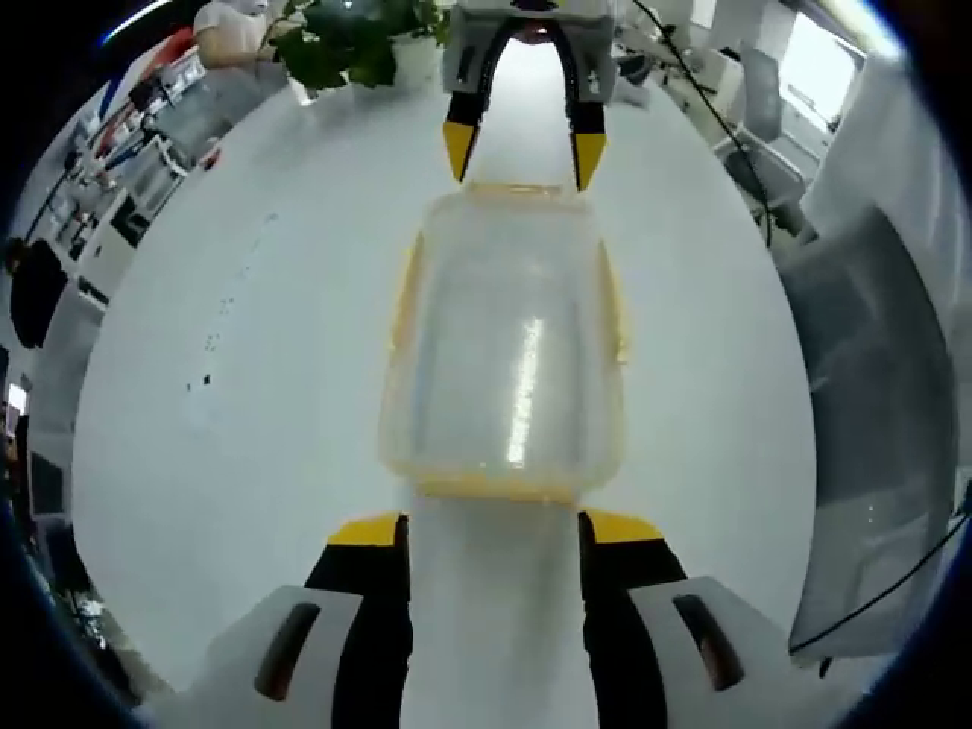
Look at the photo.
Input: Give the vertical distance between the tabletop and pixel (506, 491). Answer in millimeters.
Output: 0 millimeters
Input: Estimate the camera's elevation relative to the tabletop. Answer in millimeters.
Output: 203 millimeters
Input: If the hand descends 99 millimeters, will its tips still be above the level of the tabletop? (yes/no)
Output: no
